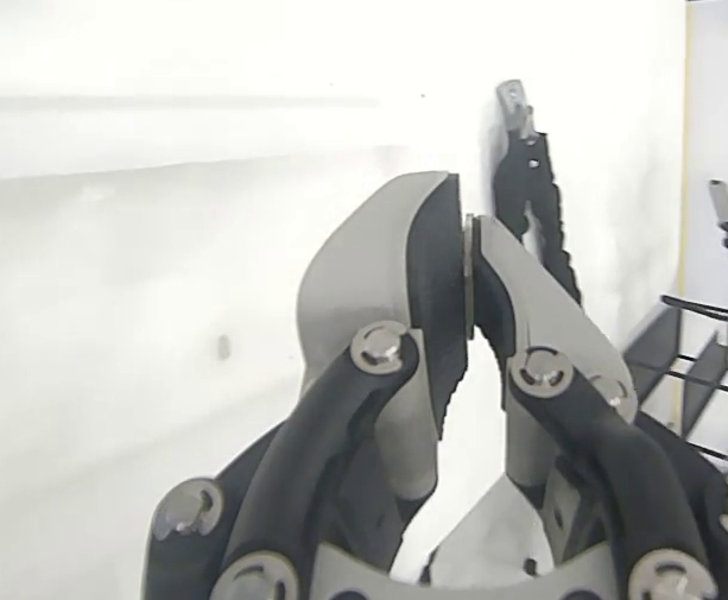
depth of the lock at <536, 194> relative to the spot at <373, 288>, how much more
=> 0.325 meters
how far away is the thin metal key at <470, 280> from the lock at <536, 194>
=> 0.338 meters
What's the 3D distance the spot at <18, 32> to the spot at <127, 242>?
=> 0.086 meters
Which is farther from the spot the photo was taken from, the thin metal key at <470, 280> or the spot at <127, 242>?
=> the spot at <127, 242>
Checking: how far is the spot at <280, 279> from my camera right now?
=> 0.297 meters
By what amount is the spot at <94, 157> deeper than the spot at <602, 450>?
=> 0.159 meters
